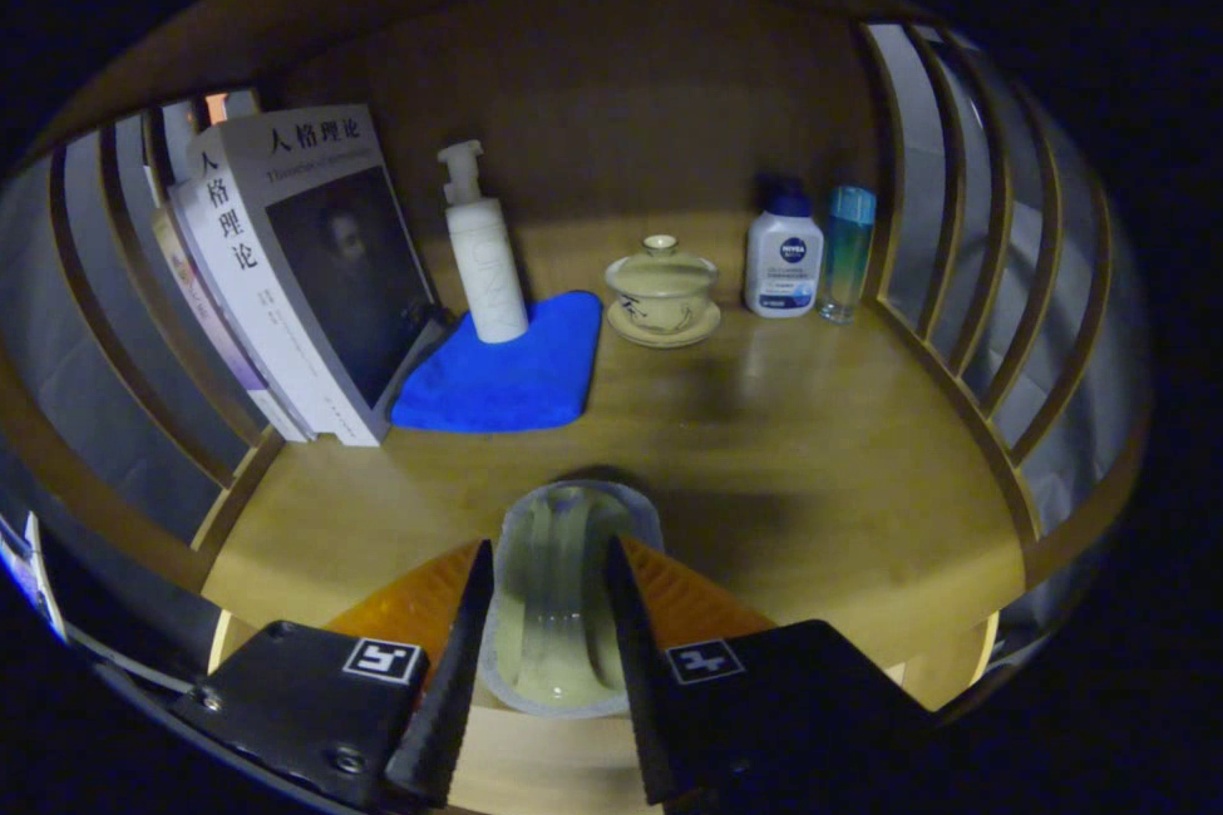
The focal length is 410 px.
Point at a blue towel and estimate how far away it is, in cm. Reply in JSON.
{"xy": [506, 386], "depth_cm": 26.1}
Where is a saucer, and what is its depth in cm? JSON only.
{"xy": [629, 330], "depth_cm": 29.5}
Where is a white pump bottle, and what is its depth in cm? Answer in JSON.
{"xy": [483, 255], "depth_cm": 28.2}
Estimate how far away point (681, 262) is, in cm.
26.5
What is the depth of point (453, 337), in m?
0.33
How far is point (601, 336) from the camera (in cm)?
32.5
